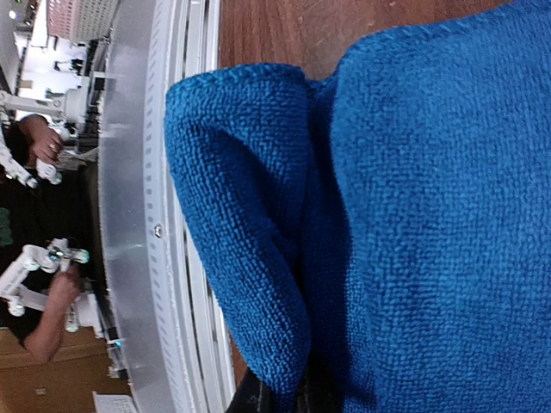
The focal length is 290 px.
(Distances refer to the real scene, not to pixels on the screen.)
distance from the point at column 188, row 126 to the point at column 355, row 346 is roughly 2.7 in
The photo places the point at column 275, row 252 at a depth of 2.7 in.
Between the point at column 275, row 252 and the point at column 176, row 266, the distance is 5.7 in.
